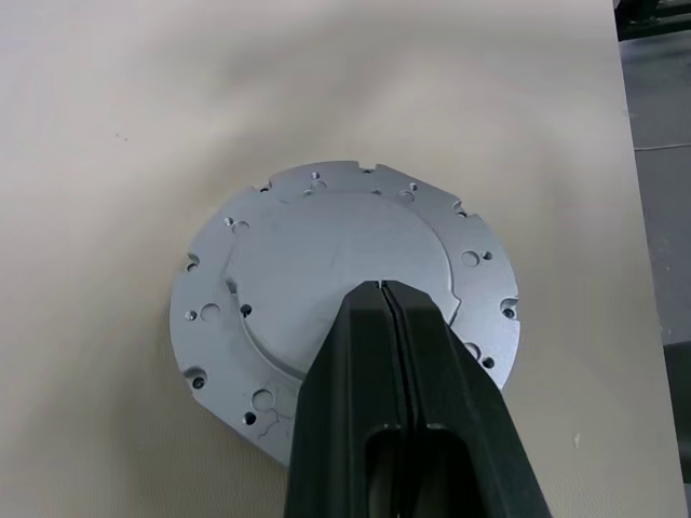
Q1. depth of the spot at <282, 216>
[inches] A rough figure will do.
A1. 5 in

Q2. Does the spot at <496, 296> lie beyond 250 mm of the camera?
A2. nope

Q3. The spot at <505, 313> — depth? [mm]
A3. 109 mm

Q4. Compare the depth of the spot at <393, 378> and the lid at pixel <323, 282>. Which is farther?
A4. the lid at pixel <323, 282>

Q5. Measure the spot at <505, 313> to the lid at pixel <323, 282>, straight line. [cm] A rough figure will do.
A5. 5 cm

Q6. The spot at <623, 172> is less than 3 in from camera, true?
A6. nope

